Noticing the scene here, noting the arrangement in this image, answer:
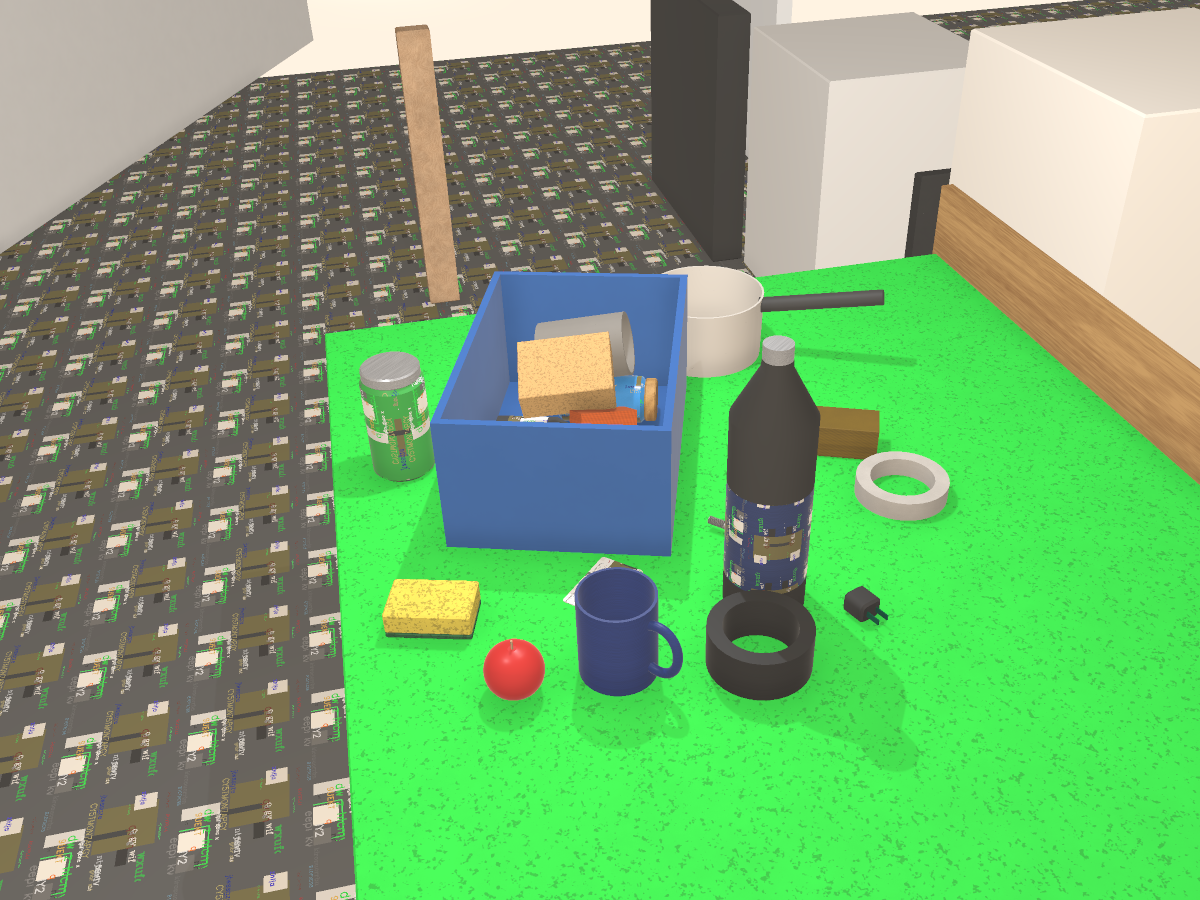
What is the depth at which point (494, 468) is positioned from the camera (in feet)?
4.139

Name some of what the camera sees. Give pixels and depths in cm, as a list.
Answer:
- charger (863, 605): 119.0 cm
- bottle (770, 478): 110.3 cm

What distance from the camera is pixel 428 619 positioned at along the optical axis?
118.9 cm

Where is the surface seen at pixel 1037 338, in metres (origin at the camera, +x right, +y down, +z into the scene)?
(0.640, -0.163, 1.682)

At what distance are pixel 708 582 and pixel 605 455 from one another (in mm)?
183

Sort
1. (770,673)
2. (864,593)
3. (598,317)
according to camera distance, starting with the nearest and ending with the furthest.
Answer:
(770,673), (864,593), (598,317)

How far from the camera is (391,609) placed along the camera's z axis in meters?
1.198

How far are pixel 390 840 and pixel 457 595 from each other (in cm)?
28.6

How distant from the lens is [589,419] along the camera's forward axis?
1.335 metres

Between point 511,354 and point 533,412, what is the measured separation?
26.5cm

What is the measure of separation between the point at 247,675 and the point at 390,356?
0.960 metres

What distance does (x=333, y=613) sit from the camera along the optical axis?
224.0cm

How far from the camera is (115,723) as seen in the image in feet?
6.624

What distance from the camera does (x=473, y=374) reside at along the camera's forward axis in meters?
1.399

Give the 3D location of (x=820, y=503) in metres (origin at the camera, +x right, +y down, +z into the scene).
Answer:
(0.264, 0.064, 1.378)

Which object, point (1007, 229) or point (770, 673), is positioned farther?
point (1007, 229)

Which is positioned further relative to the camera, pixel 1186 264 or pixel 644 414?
pixel 1186 264

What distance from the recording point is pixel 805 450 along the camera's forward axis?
1.094m
